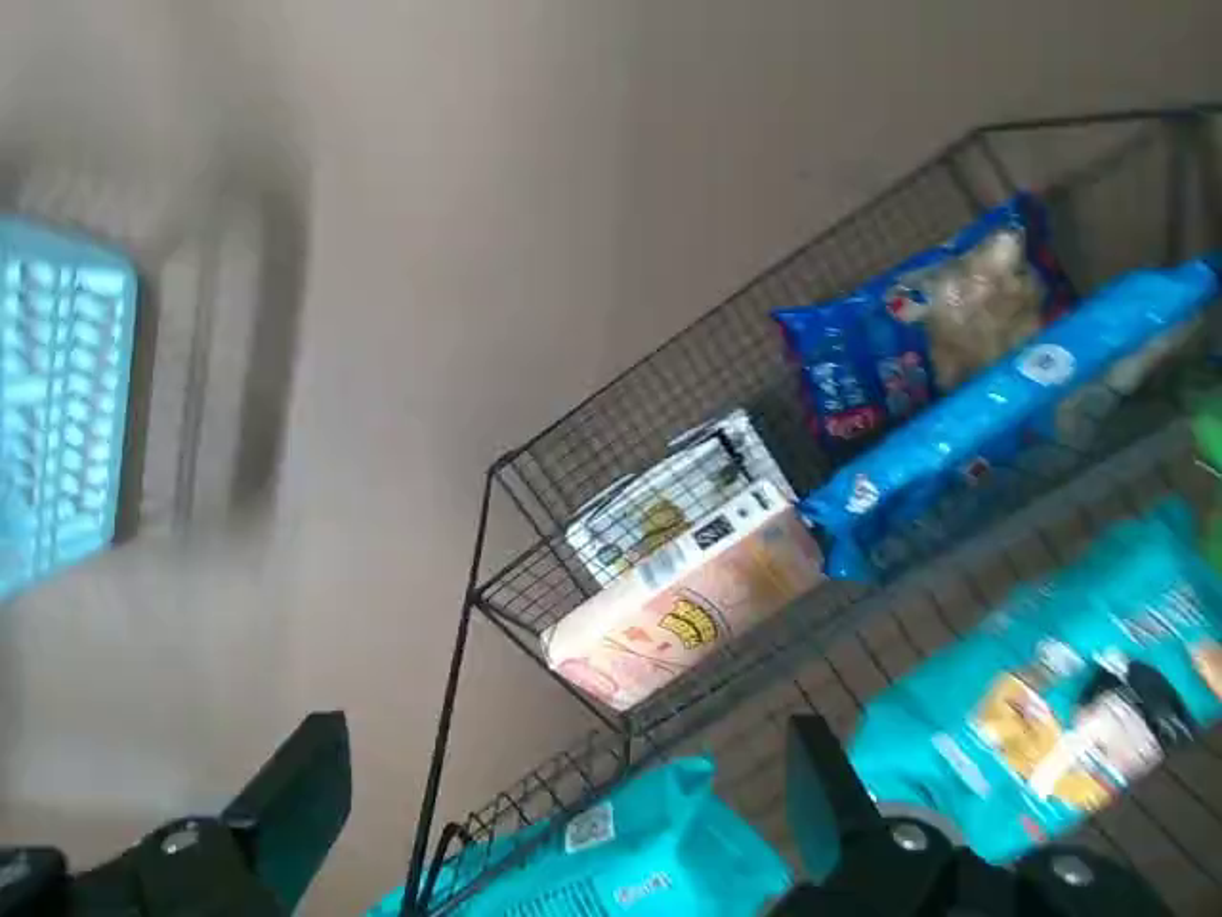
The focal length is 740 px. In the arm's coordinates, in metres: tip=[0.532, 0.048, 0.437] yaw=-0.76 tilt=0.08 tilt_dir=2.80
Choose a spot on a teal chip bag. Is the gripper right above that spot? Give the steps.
Teal chip bag: at (659, 849)
Spot straight below the gripper: (643, 450)
Offset right in the picture ≈ 0.017 m
Offset up in the picture ≈ -0.065 m
Picture right, in the arm's axes = (cos(yaw), sin(yaw)) = (cos(-0.76), sin(-0.76)) = (0.725, -0.689)
Picture up, in the arm's axes = (-sin(yaw), cos(yaw)) = (0.689, 0.725)
Move = offset right * picture right + offset up * picture up = 0.017 * (0.725, -0.689) + (-0.065) * (0.689, 0.725) = (-0.032, -0.059) m
New position = tip + move = (0.532, 0.048) + (-0.032, -0.059) = (0.500, -0.011) m
Length of the move = sqrt((-0.032)^2 + (-0.059)^2) = 0.067 m
Lined up (within 0.02 m)? 0.067 >= 0.02, so no
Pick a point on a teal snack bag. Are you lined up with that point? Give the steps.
Teal snack bag: at (1028, 725)
Spot straight below the gripper: (643, 450)
Offset right in the picture ≈ 0.116 m
Offset up in the picture ≈ -0.023 m
Picture right, in the arm's axes = (cos(yaw), sin(yaw)) = (cos(-0.76), sin(-0.76)) = (0.725, -0.689)
Picture up, in the arm's axes = (-sin(yaw), cos(yaw)) = (0.689, 0.725)
Move = offset right * picture right + offset up * picture up = 0.116 * (0.725, -0.689) + (-0.023) * (0.689, 0.725) = (0.068, -0.097) m
New position = tip + move = (0.532, 0.048) + (0.068, -0.097) = (0.600, -0.049) m
Length of the move = sqrt(0.068^2 + (-0.097)^2) = 0.118 m
Lined up (within 0.02 m)? 0.118 >= 0.02, so no
